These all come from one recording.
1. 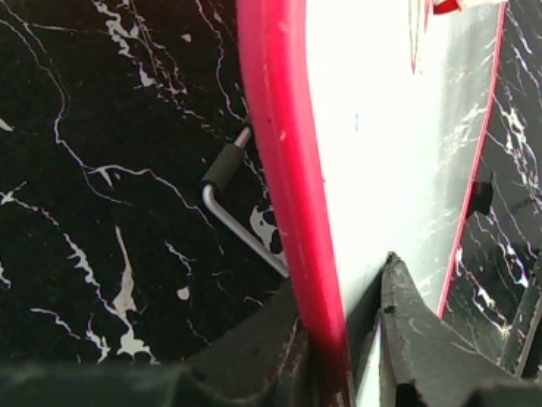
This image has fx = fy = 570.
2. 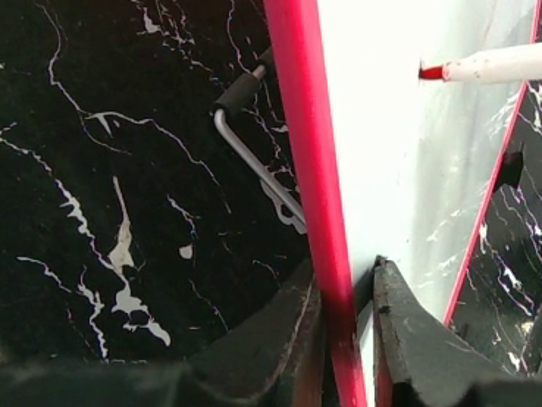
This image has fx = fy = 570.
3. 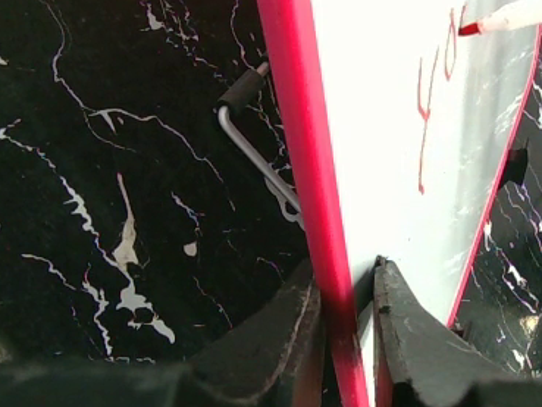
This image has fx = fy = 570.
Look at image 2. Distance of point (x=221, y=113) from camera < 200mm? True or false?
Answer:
False.
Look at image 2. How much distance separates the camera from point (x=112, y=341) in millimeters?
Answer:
Approximately 205mm.
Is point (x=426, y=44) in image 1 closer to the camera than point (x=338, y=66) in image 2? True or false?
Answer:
False.
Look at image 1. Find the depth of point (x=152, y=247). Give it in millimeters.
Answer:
Approximately 246mm.
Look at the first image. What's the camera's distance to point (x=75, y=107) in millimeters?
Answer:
Approximately 242mm.
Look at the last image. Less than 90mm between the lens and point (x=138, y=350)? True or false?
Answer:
False.
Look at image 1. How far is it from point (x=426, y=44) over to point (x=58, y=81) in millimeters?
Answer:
Approximately 157mm.
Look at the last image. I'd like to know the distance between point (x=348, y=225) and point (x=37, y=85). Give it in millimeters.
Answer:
Approximately 145mm.
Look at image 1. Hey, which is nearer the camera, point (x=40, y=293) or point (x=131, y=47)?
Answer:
Point (x=40, y=293).
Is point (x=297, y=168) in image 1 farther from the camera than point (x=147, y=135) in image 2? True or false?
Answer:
False.
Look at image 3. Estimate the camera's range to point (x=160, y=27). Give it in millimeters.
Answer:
Approximately 251mm.
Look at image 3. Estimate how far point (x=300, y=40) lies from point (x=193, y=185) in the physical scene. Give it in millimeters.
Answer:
Approximately 162mm.
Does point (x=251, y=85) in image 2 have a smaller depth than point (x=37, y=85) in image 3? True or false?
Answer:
False.
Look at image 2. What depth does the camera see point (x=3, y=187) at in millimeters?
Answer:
Approximately 198mm.
